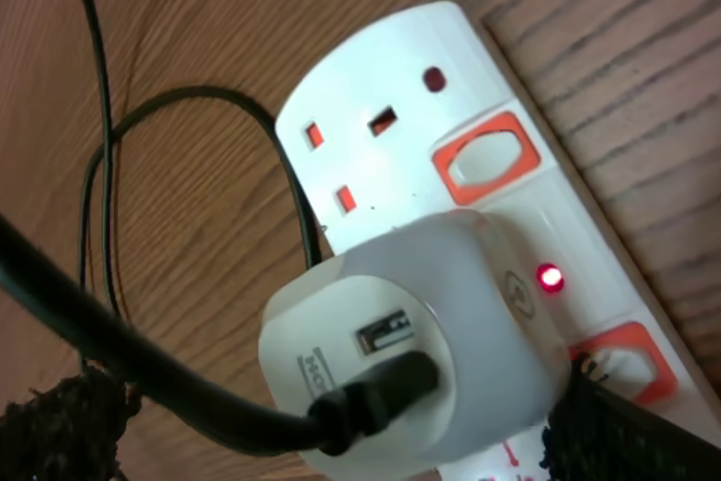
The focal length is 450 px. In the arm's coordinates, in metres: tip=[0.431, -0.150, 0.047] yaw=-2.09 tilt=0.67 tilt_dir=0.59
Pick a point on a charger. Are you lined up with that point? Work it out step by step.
Charger: pixel (381, 389)
Spot straight below the gripper: (342, 394)
Gap right in the image ≈ 0.019 m
Gap up in the image ≈ 0.015 m
Image right, in the arm's axes = (cos(yaw), sin(yaw)) = (cos(-2.09), sin(-2.09)) = (-0.496, -0.868)
Image up, in the arm's axes = (-sin(yaw), cos(yaw)) = (0.868, -0.496)
Move = gap right × image right + gap up × image up = 0.019 × (-0.496, -0.868) + 0.015 × (0.868, -0.496) = (0.004, -0.024) m
Target = tip + move = (0.431, -0.150) + (0.004, -0.024) = (0.435, -0.174) m
Length of the move = √(0.004² + (-0.024)²) = 0.024 m
Lined up (within 0.02 m)? 0.024 ≥ 0.02, so no
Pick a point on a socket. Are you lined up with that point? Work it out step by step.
Socket: pixel (456, 69)
Spot straight below the gripper: (342, 394)
Gap right in the image ≈ 0.007 m
Gap up in the image ≈ 0.072 m
Image right, in the arm's axes = (cos(yaw), sin(yaw)) = (cos(-2.09), sin(-2.09)) = (-0.496, -0.868)
Image up, in the arm's axes = (-sin(yaw), cos(yaw)) = (0.868, -0.496)
Move = gap right × image right + gap up × image up = 0.007 × (-0.496, -0.868) + 0.072 × (0.868, -0.496) = (0.059, -0.042) m
Target = tip + move = (0.431, -0.150) + (0.059, -0.042) = (0.490, -0.192) m
Length of the move = √(0.059² + (-0.042)²) = 0.072 m
Lined up (within 0.02 m)? 0.072 ≥ 0.02, so no
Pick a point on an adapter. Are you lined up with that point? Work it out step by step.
Adapter: pixel (456, 303)
Spot straight below the gripper: (342, 394)
Gap right in the image ≈ 0.024 m
Gap up in the image ≈ 0.025 m
Image right, in the arm's axes = (cos(yaw), sin(yaw)) = (cos(-2.09), sin(-2.09)) = (-0.496, -0.868)
Image up, in the arm's axes = (-sin(yaw), cos(yaw)) = (0.868, -0.496)
Move = gap right × image right + gap up × image up = 0.024 × (-0.496, -0.868) + 0.025 × (0.868, -0.496) = (0.010, -0.033) m
Target = tip + move = (0.431, -0.150) + (0.010, -0.033) = (0.441, -0.183) m
Length of the move = √(0.010² + (-0.033)²) = 0.034 m
Lined up (within 0.02 m)? 0.034 ≥ 0.02, so no
